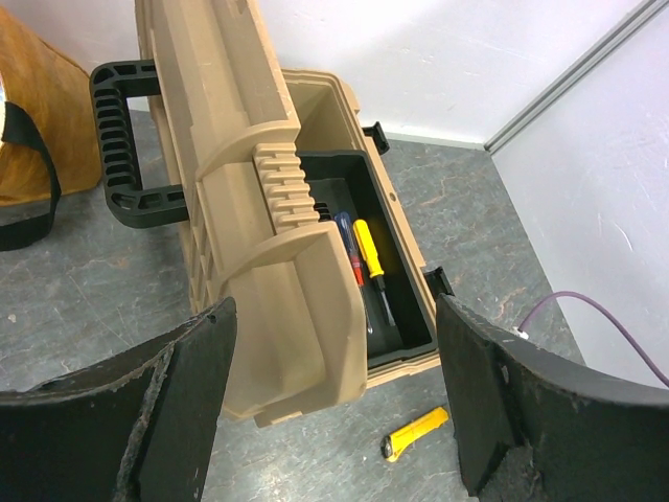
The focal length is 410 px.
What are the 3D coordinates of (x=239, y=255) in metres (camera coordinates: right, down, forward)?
(-0.045, 0.002, 0.182)

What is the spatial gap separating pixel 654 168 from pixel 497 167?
1.155 ft

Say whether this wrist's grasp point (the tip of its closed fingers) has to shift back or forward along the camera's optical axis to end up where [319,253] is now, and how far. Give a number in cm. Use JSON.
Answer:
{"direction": "forward", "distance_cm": 2.4}

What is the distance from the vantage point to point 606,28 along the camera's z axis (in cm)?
80.0

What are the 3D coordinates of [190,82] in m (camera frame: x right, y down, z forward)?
(-0.081, -0.092, 0.221)

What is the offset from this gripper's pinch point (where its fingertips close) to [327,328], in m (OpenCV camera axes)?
(-0.003, 0.012, 0.020)

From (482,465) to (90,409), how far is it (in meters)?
0.087

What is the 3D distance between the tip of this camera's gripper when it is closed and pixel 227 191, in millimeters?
83

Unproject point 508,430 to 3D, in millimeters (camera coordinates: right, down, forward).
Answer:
(34, 37, 83)

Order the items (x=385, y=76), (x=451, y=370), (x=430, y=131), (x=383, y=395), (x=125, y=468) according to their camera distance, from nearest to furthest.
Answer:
(x=125, y=468)
(x=451, y=370)
(x=383, y=395)
(x=385, y=76)
(x=430, y=131)

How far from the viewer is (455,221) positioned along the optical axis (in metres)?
0.867

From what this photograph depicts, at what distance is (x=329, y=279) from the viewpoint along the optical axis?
0.169 meters

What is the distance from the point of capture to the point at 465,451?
11.3 centimetres

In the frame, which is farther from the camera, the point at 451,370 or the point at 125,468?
the point at 451,370

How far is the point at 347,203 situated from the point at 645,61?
671 millimetres

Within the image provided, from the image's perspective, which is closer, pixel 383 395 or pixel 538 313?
pixel 383 395

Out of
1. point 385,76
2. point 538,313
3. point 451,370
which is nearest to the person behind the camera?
point 451,370

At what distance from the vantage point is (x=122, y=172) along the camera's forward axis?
28.7 centimetres

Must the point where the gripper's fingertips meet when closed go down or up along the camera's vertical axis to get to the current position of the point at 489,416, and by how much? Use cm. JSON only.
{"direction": "down", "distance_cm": 1.8}

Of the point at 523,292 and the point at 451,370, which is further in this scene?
the point at 523,292

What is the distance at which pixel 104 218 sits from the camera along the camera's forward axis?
0.553 m

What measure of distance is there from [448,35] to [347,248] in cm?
45.7

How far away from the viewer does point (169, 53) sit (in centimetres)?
25.1

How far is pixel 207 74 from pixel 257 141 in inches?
2.41

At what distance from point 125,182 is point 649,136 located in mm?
899

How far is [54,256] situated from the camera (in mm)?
506

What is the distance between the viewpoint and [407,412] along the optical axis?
2.038ft
